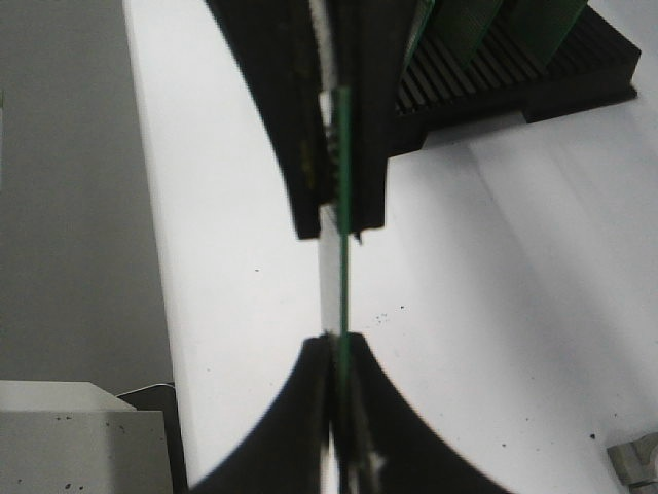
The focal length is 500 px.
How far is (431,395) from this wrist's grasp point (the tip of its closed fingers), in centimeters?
19.1

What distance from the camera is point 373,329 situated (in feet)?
1.011

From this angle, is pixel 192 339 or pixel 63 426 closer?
pixel 192 339

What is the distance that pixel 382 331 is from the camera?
1.008ft

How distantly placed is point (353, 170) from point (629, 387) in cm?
27.1

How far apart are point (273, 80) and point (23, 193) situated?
1.464m

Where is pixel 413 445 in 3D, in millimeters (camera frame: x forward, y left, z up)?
(72, -12, -29)

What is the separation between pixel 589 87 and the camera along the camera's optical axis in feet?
1.243

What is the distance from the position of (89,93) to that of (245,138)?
131.4 cm

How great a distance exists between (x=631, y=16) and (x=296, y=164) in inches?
18.85

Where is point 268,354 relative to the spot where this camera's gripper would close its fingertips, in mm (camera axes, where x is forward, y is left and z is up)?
(184, 37, -39)

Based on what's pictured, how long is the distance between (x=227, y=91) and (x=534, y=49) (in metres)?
0.236

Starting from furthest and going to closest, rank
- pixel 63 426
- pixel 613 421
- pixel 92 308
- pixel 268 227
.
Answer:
pixel 92 308
pixel 63 426
pixel 268 227
pixel 613 421

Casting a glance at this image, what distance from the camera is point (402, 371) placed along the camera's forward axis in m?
0.295

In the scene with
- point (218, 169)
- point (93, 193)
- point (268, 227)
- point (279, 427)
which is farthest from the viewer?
point (93, 193)

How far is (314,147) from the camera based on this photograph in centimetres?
9.3

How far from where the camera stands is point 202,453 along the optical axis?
0.274m

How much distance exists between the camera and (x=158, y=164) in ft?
1.225

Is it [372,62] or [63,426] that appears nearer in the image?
[372,62]

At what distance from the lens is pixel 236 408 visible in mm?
286

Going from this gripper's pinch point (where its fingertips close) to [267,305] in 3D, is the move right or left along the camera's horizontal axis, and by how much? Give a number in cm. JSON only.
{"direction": "left", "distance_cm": 3.9}

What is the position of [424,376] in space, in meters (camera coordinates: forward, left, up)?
(0.294, -0.057, -0.081)

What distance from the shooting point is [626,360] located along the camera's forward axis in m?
0.297

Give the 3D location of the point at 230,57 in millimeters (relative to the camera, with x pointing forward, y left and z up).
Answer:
(429, 80, 150)

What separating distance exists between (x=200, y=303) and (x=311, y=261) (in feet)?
0.244

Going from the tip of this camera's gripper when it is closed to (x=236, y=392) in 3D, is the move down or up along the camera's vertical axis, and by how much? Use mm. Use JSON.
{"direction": "down", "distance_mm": 58}

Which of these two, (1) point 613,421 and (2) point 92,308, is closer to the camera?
(1) point 613,421
